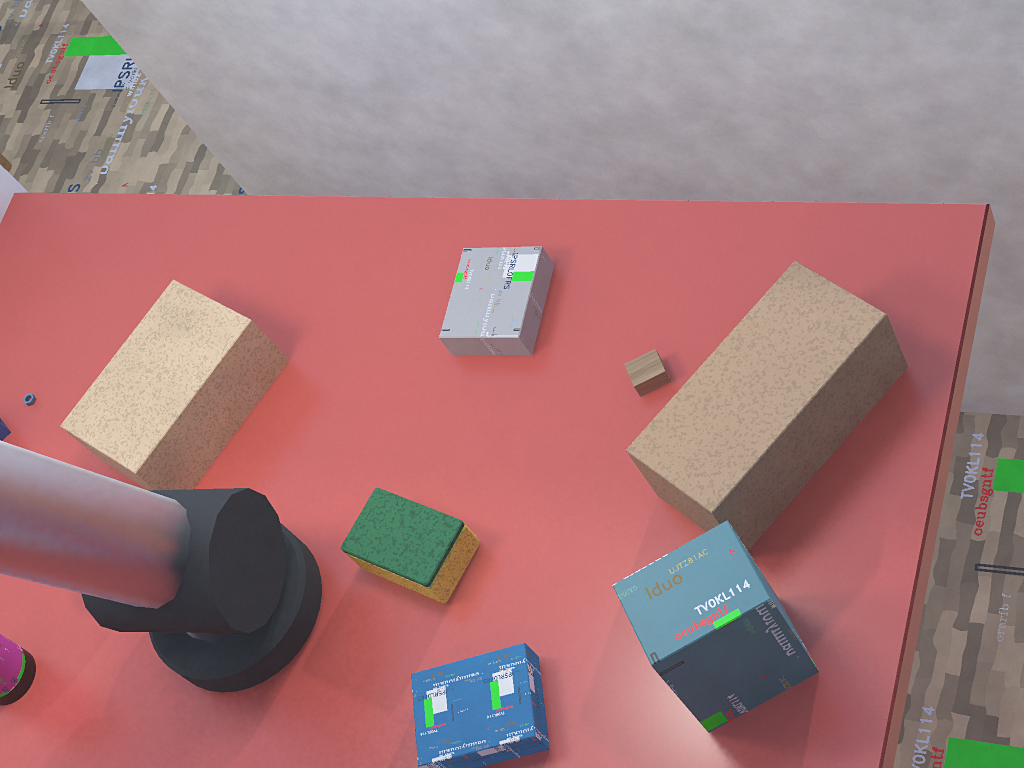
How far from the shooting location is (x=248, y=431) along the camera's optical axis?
150.8cm

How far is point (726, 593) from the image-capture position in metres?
1.127

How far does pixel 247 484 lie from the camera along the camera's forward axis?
4.857ft

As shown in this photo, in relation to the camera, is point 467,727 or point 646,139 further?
point 646,139

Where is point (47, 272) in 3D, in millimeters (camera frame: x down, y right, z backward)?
(-105, -436, -1700)

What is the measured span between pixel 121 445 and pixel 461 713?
0.386 m

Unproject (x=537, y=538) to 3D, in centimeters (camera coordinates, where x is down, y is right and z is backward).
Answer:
(11.5, 1.9, -134.9)

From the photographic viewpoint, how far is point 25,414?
1617 mm

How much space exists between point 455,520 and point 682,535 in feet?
0.553

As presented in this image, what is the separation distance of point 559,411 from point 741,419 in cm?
19.6

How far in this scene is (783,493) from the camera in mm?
1270

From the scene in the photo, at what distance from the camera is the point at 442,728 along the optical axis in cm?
126.7

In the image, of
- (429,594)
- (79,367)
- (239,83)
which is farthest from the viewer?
(239,83)

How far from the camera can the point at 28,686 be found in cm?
145.9

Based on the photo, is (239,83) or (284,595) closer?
(284,595)

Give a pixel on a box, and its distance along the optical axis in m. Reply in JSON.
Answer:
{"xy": [714, 628], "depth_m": 1.118}

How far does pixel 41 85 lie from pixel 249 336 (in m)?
1.811

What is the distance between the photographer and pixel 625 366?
4.514ft
